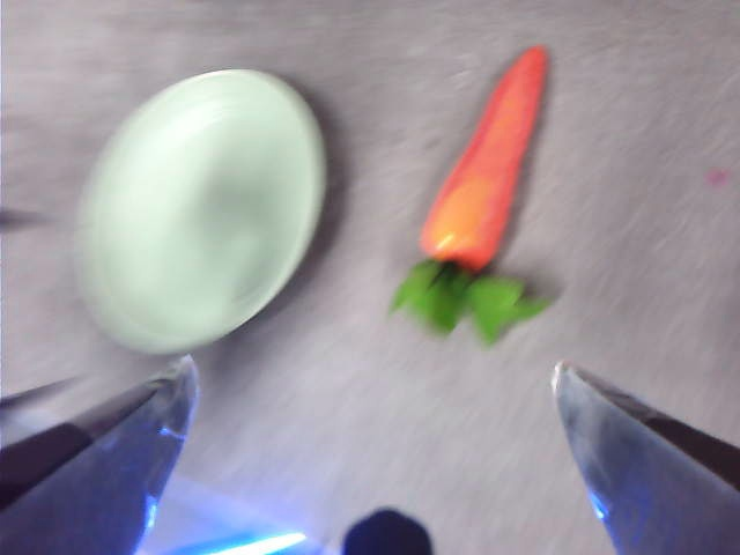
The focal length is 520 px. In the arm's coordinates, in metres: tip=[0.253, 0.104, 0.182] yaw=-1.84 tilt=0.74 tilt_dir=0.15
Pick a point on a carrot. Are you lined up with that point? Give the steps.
Carrot: pixel (486, 174)
Where the gripper would land if lowered straight down: (484, 409)
Error right in the picture ≈ 0.012 m
Error up in the picture ≈ 0.127 m
Picture right, in the arm's axes = (cos(yaw), sin(yaw)) = (cos(-1.84), sin(-1.84)) = (-0.266, -0.964)
Picture up, in the arm's axes = (-sin(yaw), cos(yaw)) = (0.964, -0.266)
Move = error right × picture right + error up × picture up = 0.012 × (-0.266, -0.964) + 0.127 × (0.964, -0.266) = (0.119, -0.045) m
Goal = tip + move = (0.253, 0.104) + (0.119, -0.045) = (0.372, 0.059) m
Distance to move = √(0.119² + (-0.045)²) = 0.127 m
Lined up (within 0.02 m)? 0.127 ≥ 0.02, so no
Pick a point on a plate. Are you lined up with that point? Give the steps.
Plate: pixel (198, 208)
Where the gripper would land if lowered straight down: (484, 409)
Error right in the picture ≈ -0.207 m
Error up in the picture ≈ 0.147 m
Picture right, in the arm's axes = (cos(yaw), sin(yaw)) = (cos(-1.84), sin(-1.84)) = (-0.266, -0.964)
Picture up, in the arm's axes = (-sin(yaw), cos(yaw)) = (0.964, -0.266)
Move = error right × picture right + error up × picture up = -0.207 × (-0.266, -0.964) + 0.147 × (0.964, -0.266) = (0.197, 0.160) m
Goal = tip + move = (0.253, 0.104) + (0.197, 0.160) = (0.450, 0.264) m
Distance to move = √(0.197² + 0.160²) = 0.254 m
Lined up (within 0.02 m)? 0.254 ≥ 0.02, so no
